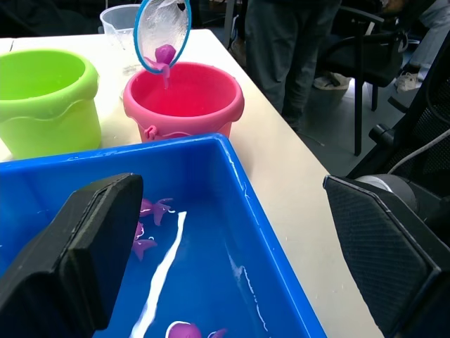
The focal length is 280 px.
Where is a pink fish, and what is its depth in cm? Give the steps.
Position in the image: (158, 209)
Opposite edges: (156, 203), (156, 224)
Size in the image = 224 − 203 = 21 px
Real size ≈ 1.8 cm
Depth = focal length × real size / size in the image = 280 × 1.8 / 21 = 24.0 cm
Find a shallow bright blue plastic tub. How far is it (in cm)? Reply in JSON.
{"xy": [232, 281], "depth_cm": 19.6}
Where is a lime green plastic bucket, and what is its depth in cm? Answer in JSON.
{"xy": [61, 128], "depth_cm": 24.7}
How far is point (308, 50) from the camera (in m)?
0.96
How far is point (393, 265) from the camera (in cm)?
6.4
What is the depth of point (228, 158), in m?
0.20
